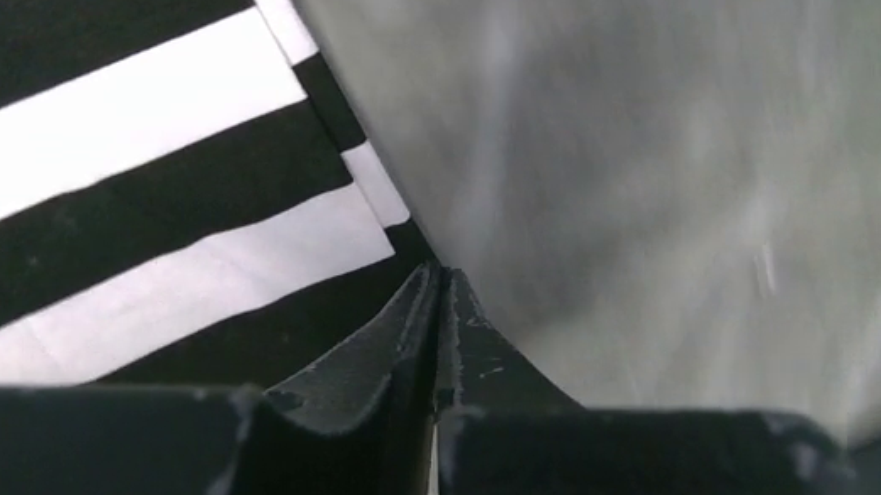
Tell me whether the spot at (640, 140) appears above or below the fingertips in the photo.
above
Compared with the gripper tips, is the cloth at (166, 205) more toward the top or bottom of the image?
top
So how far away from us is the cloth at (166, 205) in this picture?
about 5.2 in
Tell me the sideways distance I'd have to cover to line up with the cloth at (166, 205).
left: 2.1 in
